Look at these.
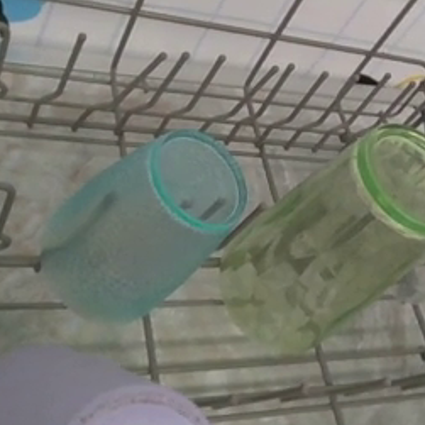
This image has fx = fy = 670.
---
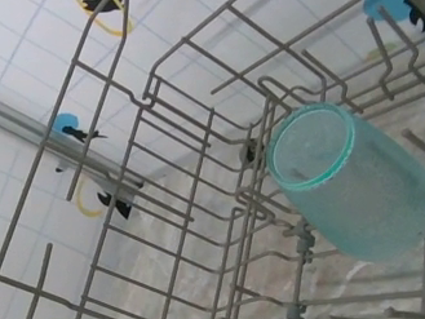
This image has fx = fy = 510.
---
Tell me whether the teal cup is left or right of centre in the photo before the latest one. left
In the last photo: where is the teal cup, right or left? right
